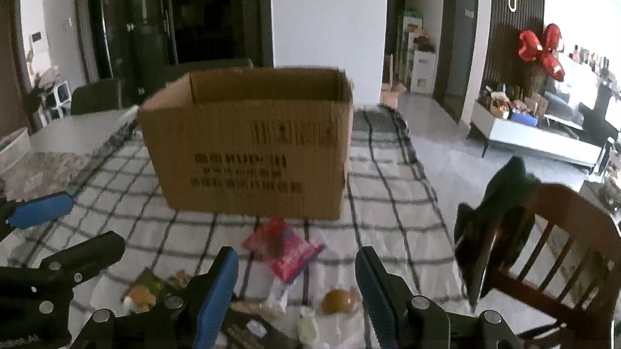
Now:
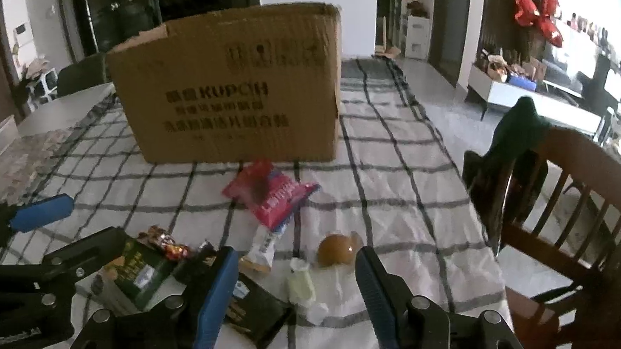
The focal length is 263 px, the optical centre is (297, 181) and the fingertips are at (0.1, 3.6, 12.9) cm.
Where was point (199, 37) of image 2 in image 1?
[228, 111]
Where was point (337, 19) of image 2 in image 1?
[350, 102]
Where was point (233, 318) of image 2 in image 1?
out of view
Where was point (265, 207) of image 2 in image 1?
[280, 263]
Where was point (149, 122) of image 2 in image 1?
[176, 175]
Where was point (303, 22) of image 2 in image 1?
[321, 108]
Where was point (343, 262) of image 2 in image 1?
[343, 311]
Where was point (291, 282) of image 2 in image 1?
[300, 325]
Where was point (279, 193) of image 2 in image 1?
[292, 251]
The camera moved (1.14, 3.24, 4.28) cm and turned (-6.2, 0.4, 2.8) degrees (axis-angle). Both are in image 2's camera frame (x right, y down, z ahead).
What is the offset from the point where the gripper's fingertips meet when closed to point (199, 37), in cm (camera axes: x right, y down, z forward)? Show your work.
Same point in image 1: (228, 111)
Lens distortion: too large to triangulate
Depth by eye ≈ 18.3 cm
Right of the camera ≈ -8.1 cm
Down from the camera ≈ -11.9 cm
From the fingertips = (right, down, depth) − fingertips = (-8.1, -11.9, 18.3) − (0.1, 3.6, 12.9) = (-8.2, -15.5, 5.4) cm
Between the fingers? no
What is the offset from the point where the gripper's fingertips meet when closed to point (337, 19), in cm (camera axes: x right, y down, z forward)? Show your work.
Same point in image 1: (350, 102)
Lens distortion: too large to triangulate
Depth by eye ≈ 17.5 cm
Right of the camera ≈ 3.1 cm
Down from the camera ≈ -12.7 cm
From the fingertips = (right, down, depth) − fingertips = (3.1, -12.7, 17.5) − (0.1, 3.6, 12.9) = (3.0, -16.3, 4.6) cm
Between the fingers? no
